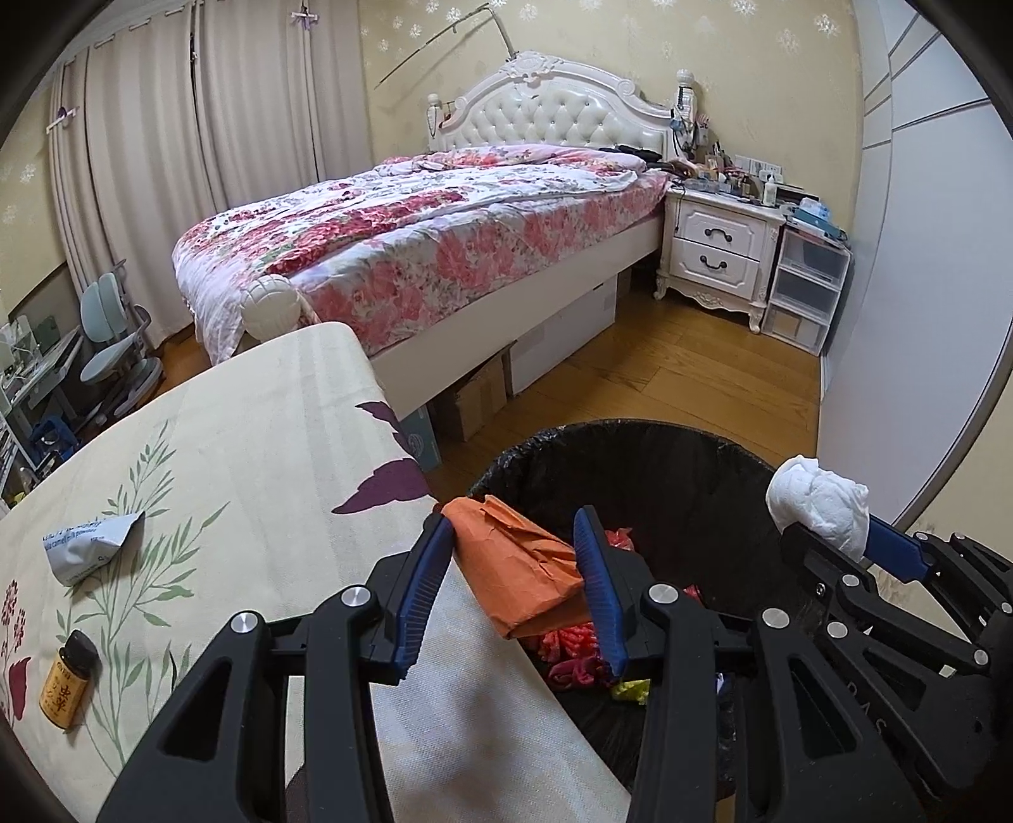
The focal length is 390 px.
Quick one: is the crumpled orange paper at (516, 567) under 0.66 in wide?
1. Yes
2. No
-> 2.
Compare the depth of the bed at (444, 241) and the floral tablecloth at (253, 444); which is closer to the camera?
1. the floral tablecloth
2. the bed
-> 1.
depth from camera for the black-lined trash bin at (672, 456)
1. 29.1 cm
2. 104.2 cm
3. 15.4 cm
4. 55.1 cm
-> 1.
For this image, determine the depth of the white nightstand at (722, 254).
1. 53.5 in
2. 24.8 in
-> 1.
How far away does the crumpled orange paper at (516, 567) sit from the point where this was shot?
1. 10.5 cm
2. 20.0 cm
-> 1.
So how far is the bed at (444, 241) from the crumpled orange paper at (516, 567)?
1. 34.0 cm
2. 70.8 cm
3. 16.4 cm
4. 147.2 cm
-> 2.
